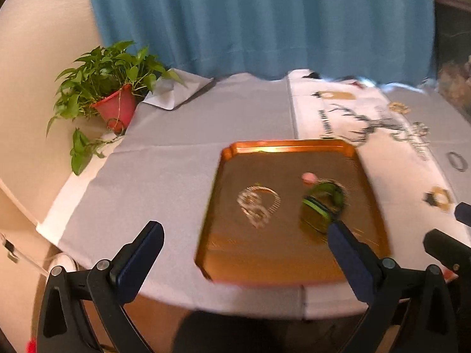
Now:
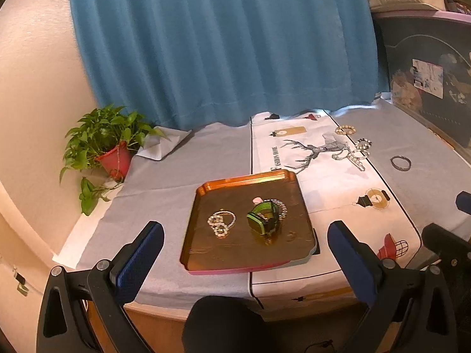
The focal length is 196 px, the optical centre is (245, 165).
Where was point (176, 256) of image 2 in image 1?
[190, 249]
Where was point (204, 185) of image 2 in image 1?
[232, 145]
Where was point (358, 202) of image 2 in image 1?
[424, 199]
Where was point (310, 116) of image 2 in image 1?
[355, 83]
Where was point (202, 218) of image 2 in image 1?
[229, 195]
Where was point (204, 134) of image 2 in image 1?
[228, 84]
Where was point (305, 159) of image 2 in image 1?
[361, 131]
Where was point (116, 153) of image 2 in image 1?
[117, 98]
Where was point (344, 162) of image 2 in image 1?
[404, 145]
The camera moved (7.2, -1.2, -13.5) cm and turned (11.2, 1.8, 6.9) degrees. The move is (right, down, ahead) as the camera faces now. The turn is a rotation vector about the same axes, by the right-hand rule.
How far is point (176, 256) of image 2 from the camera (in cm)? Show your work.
Same point in image 1: (190, 249)
Lens distortion: too large to triangulate
Depth by eye ≈ 35.2 cm
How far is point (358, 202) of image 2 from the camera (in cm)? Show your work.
Same point in image 1: (424, 199)
Lens distortion: too large to triangulate
Depth by eye ≈ 35.7 cm
